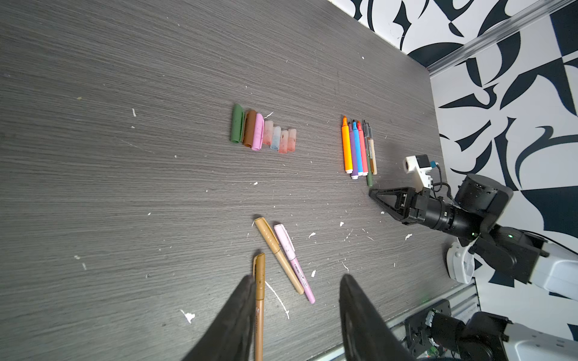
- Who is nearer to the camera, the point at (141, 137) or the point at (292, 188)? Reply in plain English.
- Between the point at (141, 137) and the point at (292, 188), the lens is nearest to the point at (141, 137).
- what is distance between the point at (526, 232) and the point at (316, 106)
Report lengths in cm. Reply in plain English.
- Measured point to point, the point at (526, 232) and the point at (316, 106) are 42.5cm apart.
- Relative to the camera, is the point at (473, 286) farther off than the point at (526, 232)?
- yes
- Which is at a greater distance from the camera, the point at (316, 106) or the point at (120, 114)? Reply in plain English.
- Depth comparison of the point at (316, 106) and the point at (120, 114): the farther is the point at (316, 106).
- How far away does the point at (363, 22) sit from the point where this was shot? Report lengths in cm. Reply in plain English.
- The camera sees the point at (363, 22) at a depth of 62.2cm.
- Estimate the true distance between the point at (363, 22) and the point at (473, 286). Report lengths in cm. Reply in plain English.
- The vector from the point at (363, 22) to the point at (473, 286) has a length of 86.5cm.
